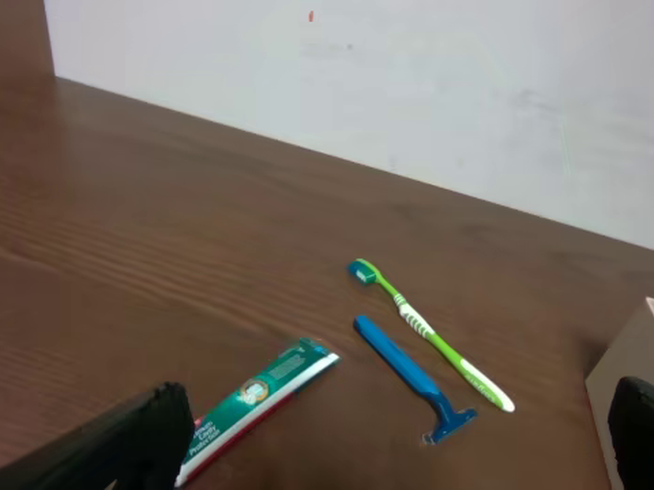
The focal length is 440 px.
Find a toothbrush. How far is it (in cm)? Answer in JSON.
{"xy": [427, 334], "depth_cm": 35.6}
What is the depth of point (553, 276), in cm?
49.2
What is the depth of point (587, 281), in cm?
50.2
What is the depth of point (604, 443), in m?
0.310
